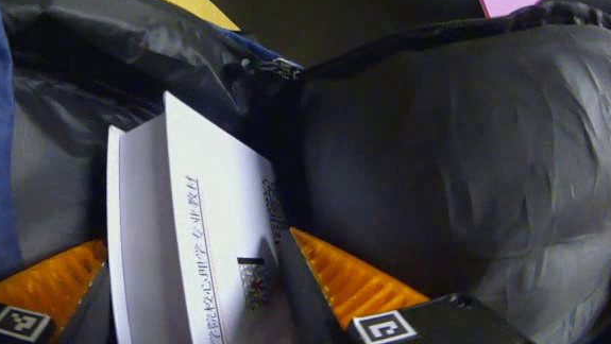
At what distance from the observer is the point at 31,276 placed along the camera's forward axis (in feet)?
0.26

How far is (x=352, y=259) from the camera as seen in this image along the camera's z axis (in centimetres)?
13.4

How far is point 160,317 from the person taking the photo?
9.2 centimetres

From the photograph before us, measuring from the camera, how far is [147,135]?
114mm

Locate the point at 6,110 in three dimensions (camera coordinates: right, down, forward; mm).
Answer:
(-105, -20, 83)

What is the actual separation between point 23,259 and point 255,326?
91 mm

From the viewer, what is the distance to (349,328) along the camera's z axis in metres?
0.09

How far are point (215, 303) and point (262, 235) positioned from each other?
0.168 ft

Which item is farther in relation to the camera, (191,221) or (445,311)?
(191,221)

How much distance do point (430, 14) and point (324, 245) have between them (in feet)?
1.43

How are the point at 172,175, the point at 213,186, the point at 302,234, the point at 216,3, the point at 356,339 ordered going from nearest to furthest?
the point at 356,339 < the point at 172,175 < the point at 213,186 < the point at 302,234 < the point at 216,3

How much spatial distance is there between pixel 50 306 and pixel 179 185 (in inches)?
2.48

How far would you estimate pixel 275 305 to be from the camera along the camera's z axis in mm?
134

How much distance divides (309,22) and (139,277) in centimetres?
43.2

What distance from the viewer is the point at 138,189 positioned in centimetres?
11.0

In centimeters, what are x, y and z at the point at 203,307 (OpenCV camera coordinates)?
(-2.8, 5.0, 9.6)

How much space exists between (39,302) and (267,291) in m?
0.09

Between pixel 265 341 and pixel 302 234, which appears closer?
pixel 265 341

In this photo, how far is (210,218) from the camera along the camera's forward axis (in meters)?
0.12

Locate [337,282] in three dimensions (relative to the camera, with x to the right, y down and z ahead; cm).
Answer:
(1.4, 4.5, 11.6)

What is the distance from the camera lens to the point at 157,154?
110mm

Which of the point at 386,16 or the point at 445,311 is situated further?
the point at 386,16

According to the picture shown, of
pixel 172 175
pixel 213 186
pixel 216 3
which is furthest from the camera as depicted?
pixel 216 3
